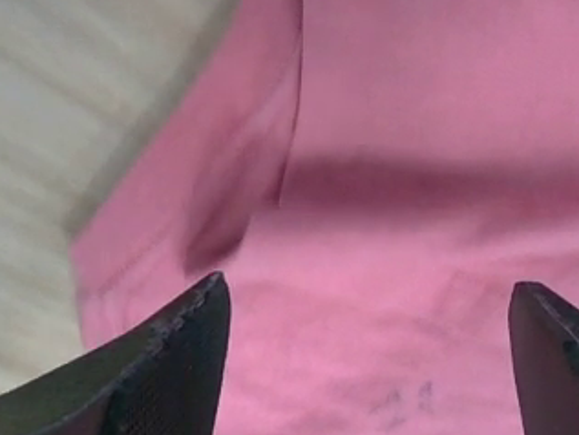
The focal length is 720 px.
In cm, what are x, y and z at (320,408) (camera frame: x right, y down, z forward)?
(1.3, 7.4, 28.0)

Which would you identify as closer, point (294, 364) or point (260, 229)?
point (260, 229)

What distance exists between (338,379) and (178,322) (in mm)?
165

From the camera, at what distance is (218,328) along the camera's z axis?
0.14 meters

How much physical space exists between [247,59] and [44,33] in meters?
0.06

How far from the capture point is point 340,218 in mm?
239

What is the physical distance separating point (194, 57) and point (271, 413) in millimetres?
140

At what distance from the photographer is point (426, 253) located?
9.77 inches

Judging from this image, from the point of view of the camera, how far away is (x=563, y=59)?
22.0 centimetres

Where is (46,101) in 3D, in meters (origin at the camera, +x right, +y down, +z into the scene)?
(-0.069, -0.033, 0.216)

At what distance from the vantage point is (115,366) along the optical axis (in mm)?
100

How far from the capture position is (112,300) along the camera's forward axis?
249 mm

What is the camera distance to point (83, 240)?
23.8 centimetres

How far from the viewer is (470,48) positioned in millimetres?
216

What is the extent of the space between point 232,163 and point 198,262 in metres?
0.04

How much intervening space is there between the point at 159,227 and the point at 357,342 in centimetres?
8.4

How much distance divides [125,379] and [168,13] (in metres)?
0.14

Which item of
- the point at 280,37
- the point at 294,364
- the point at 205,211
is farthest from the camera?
the point at 294,364

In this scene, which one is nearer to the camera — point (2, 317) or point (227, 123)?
point (227, 123)

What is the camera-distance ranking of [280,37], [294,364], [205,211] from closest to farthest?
1. [280,37]
2. [205,211]
3. [294,364]

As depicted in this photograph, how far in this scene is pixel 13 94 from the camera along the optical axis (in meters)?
0.21

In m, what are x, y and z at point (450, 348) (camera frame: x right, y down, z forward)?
(0.062, 0.050, 0.271)
